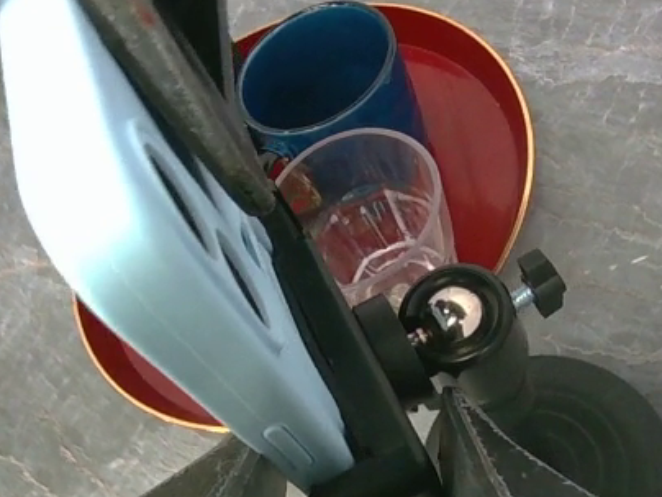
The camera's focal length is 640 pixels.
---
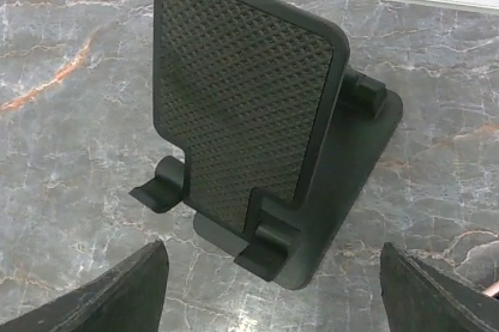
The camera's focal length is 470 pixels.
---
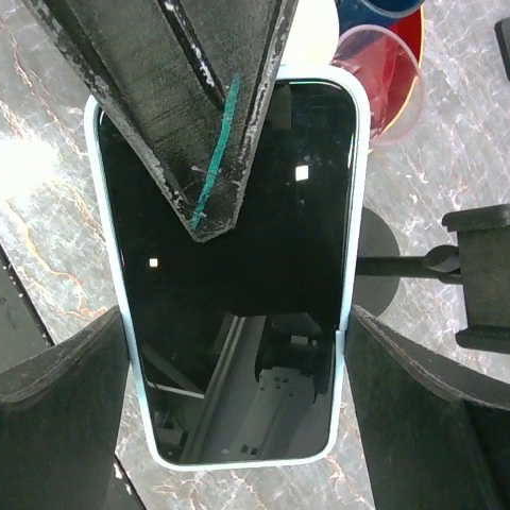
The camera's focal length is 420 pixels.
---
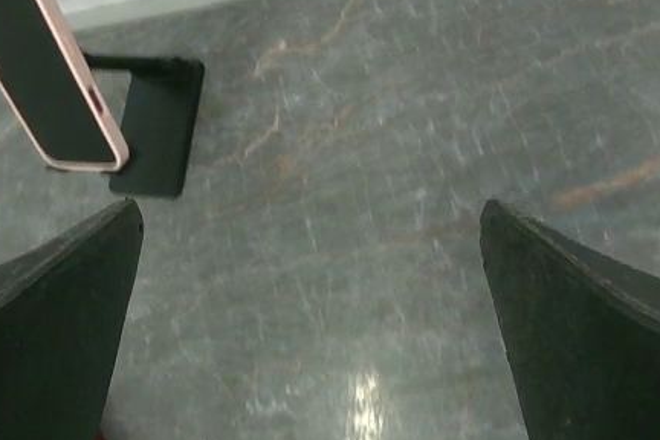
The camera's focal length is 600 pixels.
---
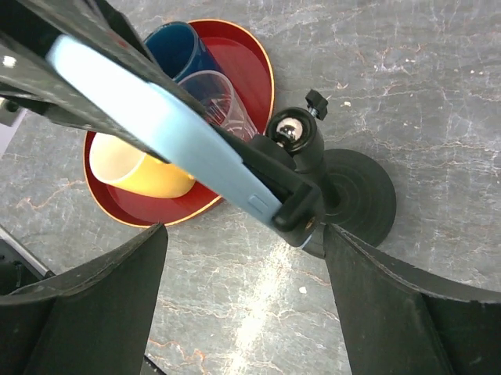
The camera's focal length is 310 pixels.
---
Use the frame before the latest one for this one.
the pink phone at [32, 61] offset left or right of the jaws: Left 17.4 cm.
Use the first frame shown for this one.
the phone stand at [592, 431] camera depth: 27.6 cm.
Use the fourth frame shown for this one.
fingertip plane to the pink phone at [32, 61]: 19.3 cm.
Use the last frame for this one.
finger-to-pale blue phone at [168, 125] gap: 8.8 cm.
